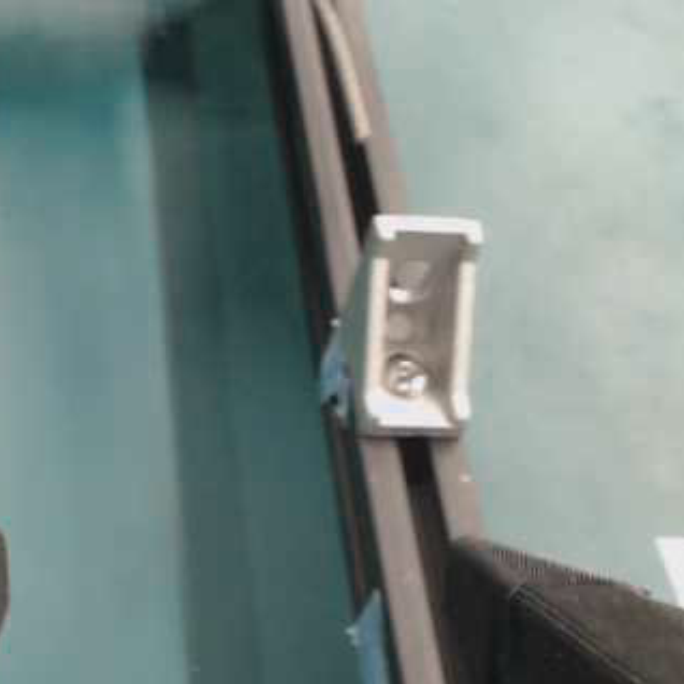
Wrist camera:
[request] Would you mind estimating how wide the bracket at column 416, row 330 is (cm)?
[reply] approximately 2.6cm
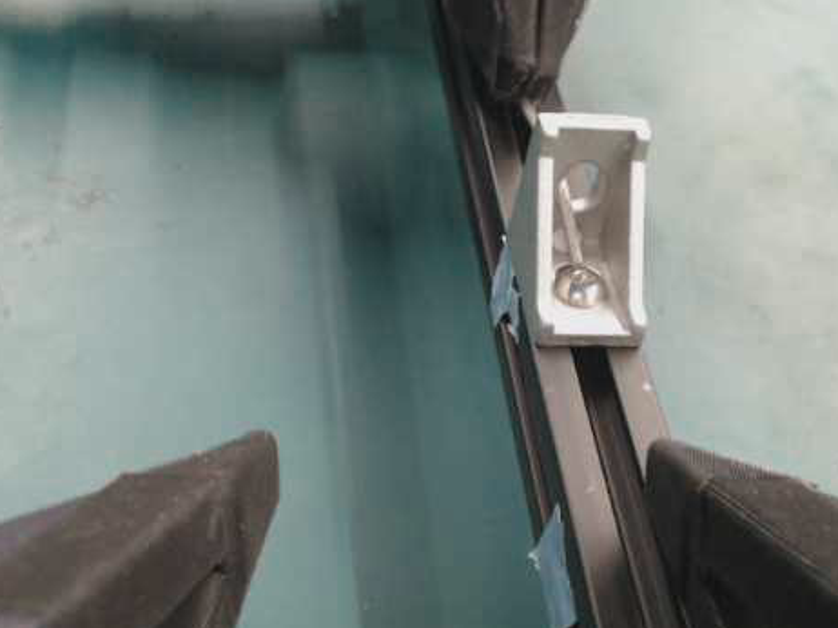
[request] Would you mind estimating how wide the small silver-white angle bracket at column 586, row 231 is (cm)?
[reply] approximately 2.4cm
